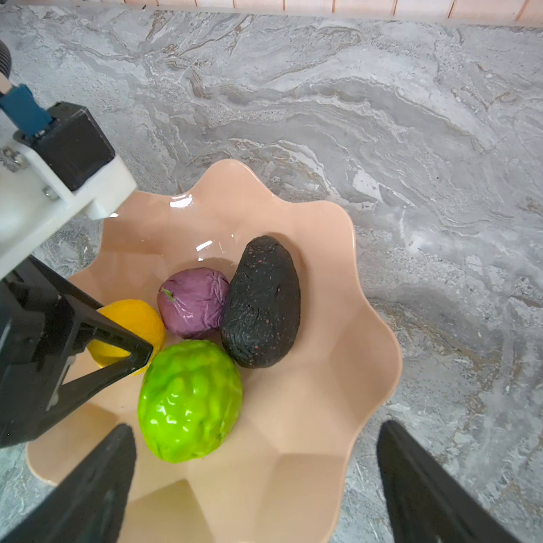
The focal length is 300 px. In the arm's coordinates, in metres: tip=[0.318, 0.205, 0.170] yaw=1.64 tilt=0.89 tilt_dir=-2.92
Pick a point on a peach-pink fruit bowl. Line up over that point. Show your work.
Peach-pink fruit bowl: pixel (308, 423)
Where the gripper would land: (286, 419)
Gap right in the image ~ 0.015 m
Gap up in the image ~ -0.002 m
Image right, in the arm's axes = (cos(yaw), sin(yaw)) = (cos(1.64), sin(1.64)) = (-0.069, 0.998)
Image up, in the arm's axes = (-sin(yaw), cos(yaw)) = (-0.998, -0.069)
Move = gap right * image right + gap up * image up = 0.015 * (-0.069, 0.998) + (-0.002) * (-0.998, -0.069) = (0.001, 0.015) m
Target = tip + move = (0.318, 0.205) + (0.001, 0.015) = (0.319, 0.220) m
Length of the move = sqrt(0.001**2 + 0.015**2) = 0.015 m
Lined up before the move (within 0.02 m)? 0.015 < 0.02, so yes
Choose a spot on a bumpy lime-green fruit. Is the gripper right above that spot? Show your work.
Bumpy lime-green fruit: pixel (188, 399)
Where the gripper would land: (286, 419)
Gap right in the image ~ -0.052 m
Gap up in the image ~ 0.013 m
Image right, in the arm's axes = (cos(yaw), sin(yaw)) = (cos(1.64), sin(1.64)) = (-0.069, 0.998)
Image up, in the arm's axes = (-sin(yaw), cos(yaw)) = (-0.998, -0.069)
Move = gap right * image right + gap up * image up = -0.052 * (-0.069, 0.998) + 0.013 * (-0.998, -0.069) = (-0.009, -0.053) m
Target = tip + move = (0.318, 0.205) + (-0.009, -0.053) = (0.309, 0.152) m
Length of the move = sqrt((-0.009)**2 + (-0.053)**2) = 0.054 m
Lined up (within 0.02 m)? 0.054 >= 0.02, so no
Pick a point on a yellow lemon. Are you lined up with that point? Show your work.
Yellow lemon: pixel (135, 319)
Where the gripper would land: (286, 419)
Gap right in the image ~ -0.102 m
Gap up in the image ~ 0.063 m
Image right, in the arm's axes = (cos(yaw), sin(yaw)) = (cos(1.64), sin(1.64)) = (-0.069, 0.998)
Image up, in the arm's axes = (-sin(yaw), cos(yaw)) = (-0.998, -0.069)
Move = gap right * image right + gap up * image up = -0.102 * (-0.069, 0.998) + 0.063 * (-0.998, -0.069) = (-0.056, -0.106) m
Target = tip + move = (0.318, 0.205) + (-0.056, -0.106) = (0.262, 0.099) m
Length of the move = sqrt((-0.056)**2 + (-0.106)**2) = 0.120 m
Lined up (within 0.02 m)? 0.120 >= 0.02, so no
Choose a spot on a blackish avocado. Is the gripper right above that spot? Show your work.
Blackish avocado: pixel (262, 301)
Where the gripper would land: (286, 419)
Gap right in the image ~ -0.009 m
Gap up in the image ~ 0.070 m
Image right, in the arm's axes = (cos(yaw), sin(yaw)) = (cos(1.64), sin(1.64)) = (-0.069, 0.998)
Image up, in the arm's axes = (-sin(yaw), cos(yaw)) = (-0.998, -0.069)
Move = gap right * image right + gap up * image up = -0.009 * (-0.069, 0.998) + 0.070 * (-0.998, -0.069) = (-0.069, -0.014) m
Target = tip + move = (0.318, 0.205) + (-0.069, -0.014) = (0.249, 0.191) m
Length of the move = sqrt((-0.069)**2 + (-0.014)**2) = 0.070 m
Lined up (within 0.02 m)? 0.070 >= 0.02, so no
